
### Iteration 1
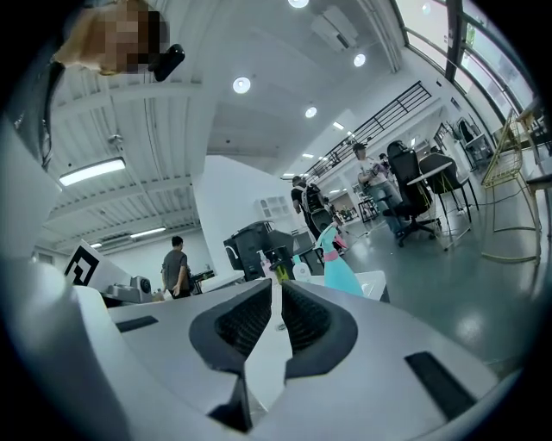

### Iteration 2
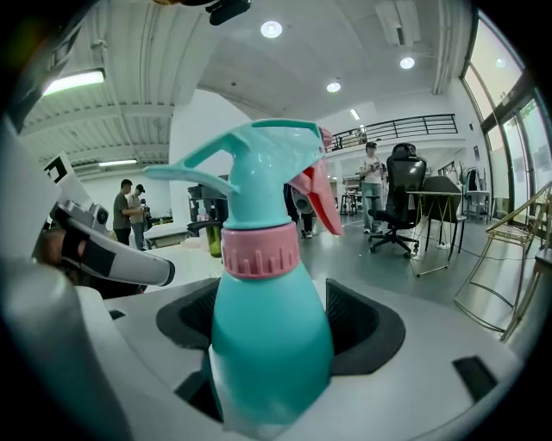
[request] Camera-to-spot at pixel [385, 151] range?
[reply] 11.9ft
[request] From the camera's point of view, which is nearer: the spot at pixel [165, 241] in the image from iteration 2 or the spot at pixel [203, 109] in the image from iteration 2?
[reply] the spot at pixel [165, 241] in the image from iteration 2
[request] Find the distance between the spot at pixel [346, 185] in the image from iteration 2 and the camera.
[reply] 16.8ft
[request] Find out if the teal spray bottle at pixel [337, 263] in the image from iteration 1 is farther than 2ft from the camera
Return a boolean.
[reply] false
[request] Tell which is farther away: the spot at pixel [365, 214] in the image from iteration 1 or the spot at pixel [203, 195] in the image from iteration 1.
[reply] the spot at pixel [365, 214] in the image from iteration 1
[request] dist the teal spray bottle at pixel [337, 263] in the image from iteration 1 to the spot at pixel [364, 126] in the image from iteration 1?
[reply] 21.7ft
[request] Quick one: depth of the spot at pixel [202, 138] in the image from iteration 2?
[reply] 6.6ft
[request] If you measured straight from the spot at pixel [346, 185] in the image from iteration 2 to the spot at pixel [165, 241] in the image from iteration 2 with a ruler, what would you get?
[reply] 19.6ft
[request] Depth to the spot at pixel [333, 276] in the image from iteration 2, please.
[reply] 3.2ft
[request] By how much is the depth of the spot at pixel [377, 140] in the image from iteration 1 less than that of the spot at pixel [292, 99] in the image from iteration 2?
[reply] 2.7ft
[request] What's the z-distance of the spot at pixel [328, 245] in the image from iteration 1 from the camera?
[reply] 0.9ft
